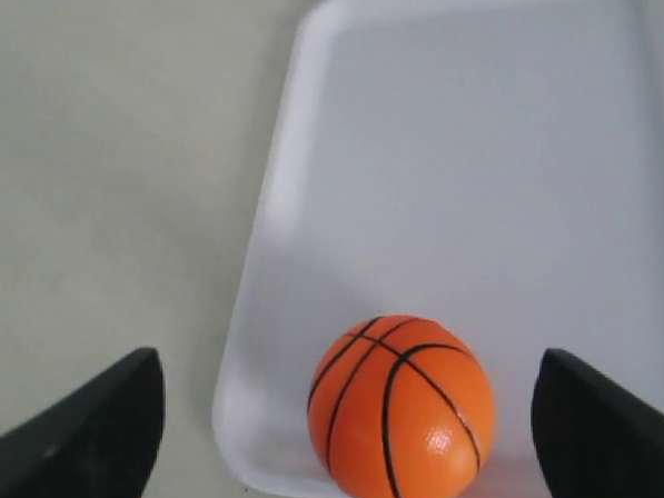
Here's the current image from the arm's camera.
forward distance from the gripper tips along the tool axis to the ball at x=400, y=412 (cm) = 1.9
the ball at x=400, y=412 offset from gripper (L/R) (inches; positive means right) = +0.5
